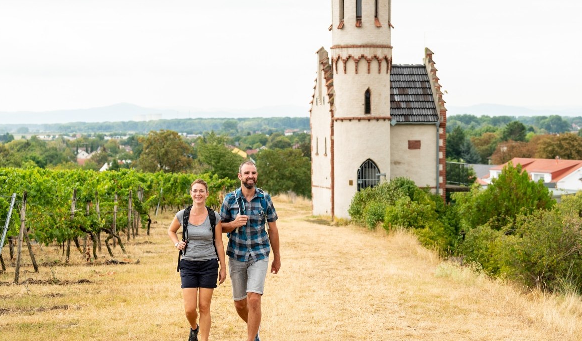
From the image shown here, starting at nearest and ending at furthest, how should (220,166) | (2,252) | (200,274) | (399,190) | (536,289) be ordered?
(200,274), (536,289), (2,252), (399,190), (220,166)

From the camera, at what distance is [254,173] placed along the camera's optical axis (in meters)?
10.3

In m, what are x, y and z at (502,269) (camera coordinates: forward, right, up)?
(21.64, 5.67, -2.66)

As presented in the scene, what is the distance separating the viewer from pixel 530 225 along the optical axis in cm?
2166

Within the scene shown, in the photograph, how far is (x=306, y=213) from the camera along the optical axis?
44.7 meters

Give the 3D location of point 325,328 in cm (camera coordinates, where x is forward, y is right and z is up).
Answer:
(1297, 55, -254)

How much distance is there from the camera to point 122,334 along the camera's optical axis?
39.8 feet

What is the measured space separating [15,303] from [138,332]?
3.26 m

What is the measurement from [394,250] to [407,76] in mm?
16704

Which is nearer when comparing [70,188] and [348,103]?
[70,188]

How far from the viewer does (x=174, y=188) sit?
40.4m

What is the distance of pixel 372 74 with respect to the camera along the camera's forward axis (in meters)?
37.2

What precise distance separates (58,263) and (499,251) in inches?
465

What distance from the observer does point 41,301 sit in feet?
48.0

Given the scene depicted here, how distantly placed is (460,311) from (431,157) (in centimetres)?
2535

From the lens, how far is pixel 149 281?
694 inches

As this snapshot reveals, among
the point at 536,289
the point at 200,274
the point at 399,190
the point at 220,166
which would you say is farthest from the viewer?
the point at 220,166

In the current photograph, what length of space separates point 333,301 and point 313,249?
9633 millimetres

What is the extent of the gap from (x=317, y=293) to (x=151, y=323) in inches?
171

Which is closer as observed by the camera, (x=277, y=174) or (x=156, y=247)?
(x=156, y=247)

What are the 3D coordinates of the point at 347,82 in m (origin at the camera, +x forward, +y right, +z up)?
(37.19, 2.61, 4.07)

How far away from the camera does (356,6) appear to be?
3669 centimetres

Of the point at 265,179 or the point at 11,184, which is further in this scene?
the point at 265,179
